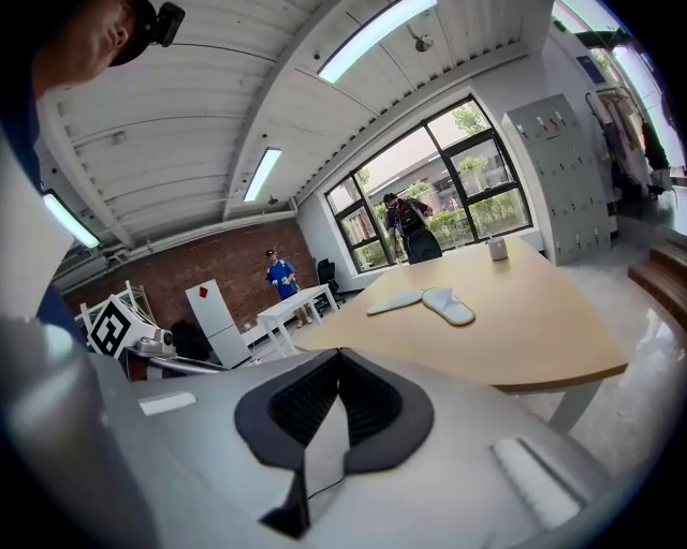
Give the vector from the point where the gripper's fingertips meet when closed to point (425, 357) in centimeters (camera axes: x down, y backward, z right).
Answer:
(15.5, -21.9, 20.2)

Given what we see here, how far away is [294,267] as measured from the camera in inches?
157.91

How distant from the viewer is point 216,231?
2735mm

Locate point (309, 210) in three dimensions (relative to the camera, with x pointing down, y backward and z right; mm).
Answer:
(-1462, -3849, -819)

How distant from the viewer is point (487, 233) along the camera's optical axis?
2.033 meters

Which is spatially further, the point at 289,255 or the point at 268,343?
the point at 289,255

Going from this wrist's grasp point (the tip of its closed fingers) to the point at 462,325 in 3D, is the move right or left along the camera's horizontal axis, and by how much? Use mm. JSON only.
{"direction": "right", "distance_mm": 327}

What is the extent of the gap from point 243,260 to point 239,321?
1300mm

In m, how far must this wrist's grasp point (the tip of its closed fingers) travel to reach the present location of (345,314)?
0.725

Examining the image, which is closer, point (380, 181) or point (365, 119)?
point (365, 119)

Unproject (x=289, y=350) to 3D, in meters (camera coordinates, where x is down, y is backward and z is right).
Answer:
(1.253, -2.264, -0.820)

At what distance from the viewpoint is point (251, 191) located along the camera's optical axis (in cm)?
214.6

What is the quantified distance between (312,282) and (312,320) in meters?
1.299

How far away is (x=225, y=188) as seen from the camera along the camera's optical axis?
7.009 ft

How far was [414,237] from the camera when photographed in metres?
1.629

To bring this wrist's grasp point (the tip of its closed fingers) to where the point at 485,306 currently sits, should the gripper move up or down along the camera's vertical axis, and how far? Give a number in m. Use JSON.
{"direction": "down", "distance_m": 0.055}

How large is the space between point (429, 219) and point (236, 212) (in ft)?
13.077

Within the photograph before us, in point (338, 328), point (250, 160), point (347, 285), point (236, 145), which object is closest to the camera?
point (338, 328)

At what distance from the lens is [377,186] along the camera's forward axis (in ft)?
9.652

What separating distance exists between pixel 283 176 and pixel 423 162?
8.341 feet

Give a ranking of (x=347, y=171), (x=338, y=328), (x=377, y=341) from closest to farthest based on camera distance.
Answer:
(x=377, y=341), (x=338, y=328), (x=347, y=171)

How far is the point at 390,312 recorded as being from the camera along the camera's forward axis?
624mm

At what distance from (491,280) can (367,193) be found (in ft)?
10.174

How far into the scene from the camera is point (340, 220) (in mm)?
3701

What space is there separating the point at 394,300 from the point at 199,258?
359.5 cm

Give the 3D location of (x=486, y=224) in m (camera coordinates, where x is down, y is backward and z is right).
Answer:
(-0.708, -2.006, 2.295)

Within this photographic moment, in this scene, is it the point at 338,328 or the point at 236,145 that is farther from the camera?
the point at 236,145
